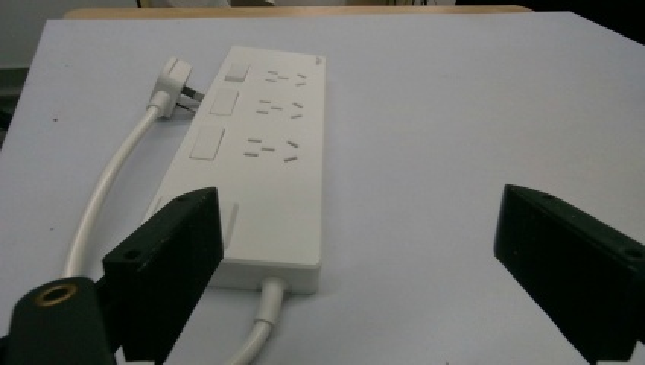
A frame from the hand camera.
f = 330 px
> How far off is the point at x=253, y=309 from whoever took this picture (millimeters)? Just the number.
158
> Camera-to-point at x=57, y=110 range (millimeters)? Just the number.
239
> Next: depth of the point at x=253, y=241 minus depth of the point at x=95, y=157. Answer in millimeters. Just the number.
-57
